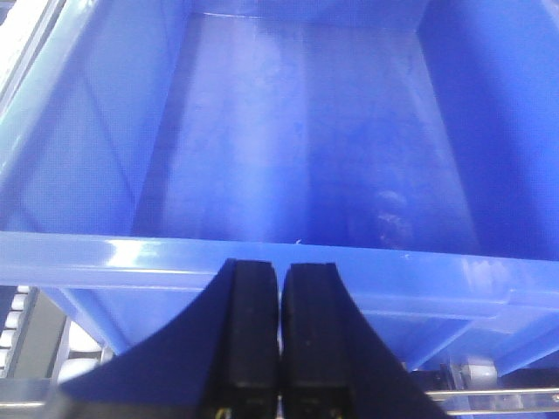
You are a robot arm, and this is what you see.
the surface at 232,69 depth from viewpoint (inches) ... 20
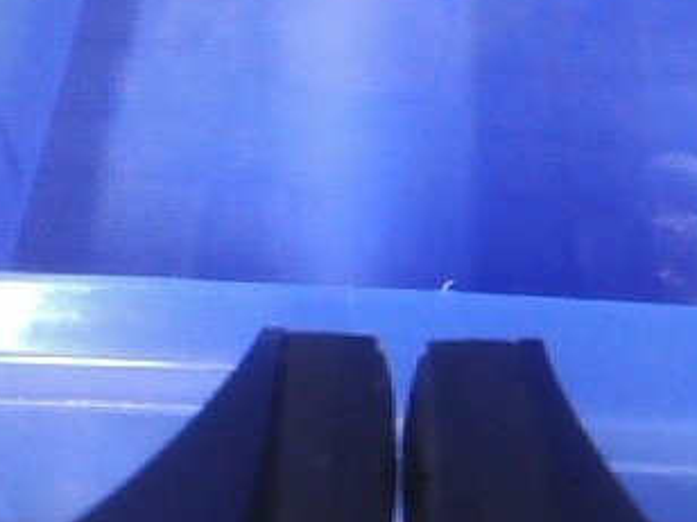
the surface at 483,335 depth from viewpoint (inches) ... 8
